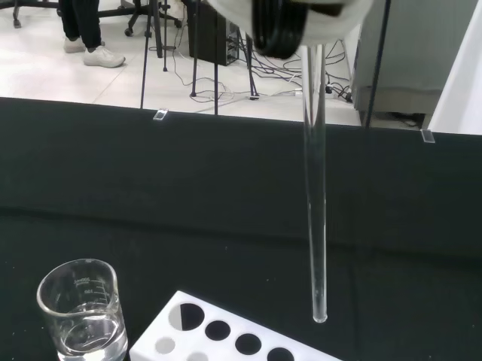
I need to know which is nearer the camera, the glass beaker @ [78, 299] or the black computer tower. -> The glass beaker
